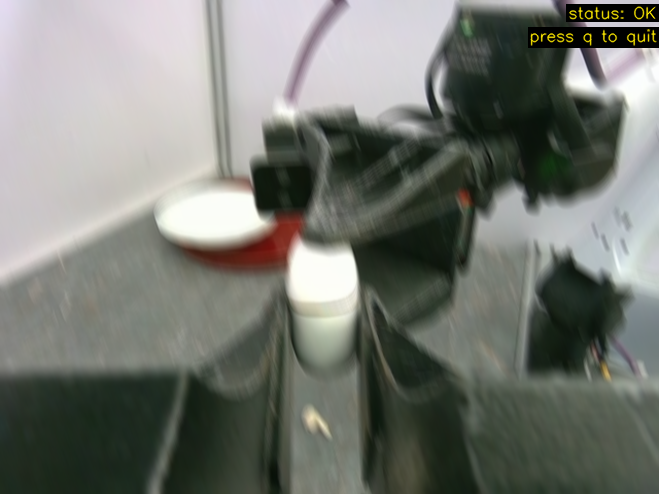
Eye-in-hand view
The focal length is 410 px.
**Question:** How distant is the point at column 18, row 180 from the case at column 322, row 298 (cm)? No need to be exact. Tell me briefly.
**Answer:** My estimate is 68 cm.

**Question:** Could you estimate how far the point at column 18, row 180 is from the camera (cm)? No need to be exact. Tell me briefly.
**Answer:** 60 cm.

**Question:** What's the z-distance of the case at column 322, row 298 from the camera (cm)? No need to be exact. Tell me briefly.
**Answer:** Around 12 cm.

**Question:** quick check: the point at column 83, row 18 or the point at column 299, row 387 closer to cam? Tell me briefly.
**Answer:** The point at column 299, row 387, by the look of it.

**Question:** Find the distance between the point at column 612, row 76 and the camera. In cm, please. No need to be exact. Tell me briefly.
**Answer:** It's 29 cm away.

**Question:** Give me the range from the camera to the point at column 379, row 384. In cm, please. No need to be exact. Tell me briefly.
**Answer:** About 9 cm from the camera.

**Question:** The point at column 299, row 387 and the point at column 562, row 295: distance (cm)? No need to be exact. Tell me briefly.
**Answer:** approx 32 cm

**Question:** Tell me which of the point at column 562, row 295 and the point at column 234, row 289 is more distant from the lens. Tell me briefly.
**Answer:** the point at column 234, row 289

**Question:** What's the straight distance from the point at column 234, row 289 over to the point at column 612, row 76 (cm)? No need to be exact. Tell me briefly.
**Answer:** Roughly 52 cm.

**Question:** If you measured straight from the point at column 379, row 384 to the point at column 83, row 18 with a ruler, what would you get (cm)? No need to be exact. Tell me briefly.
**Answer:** Estimated: 77 cm.

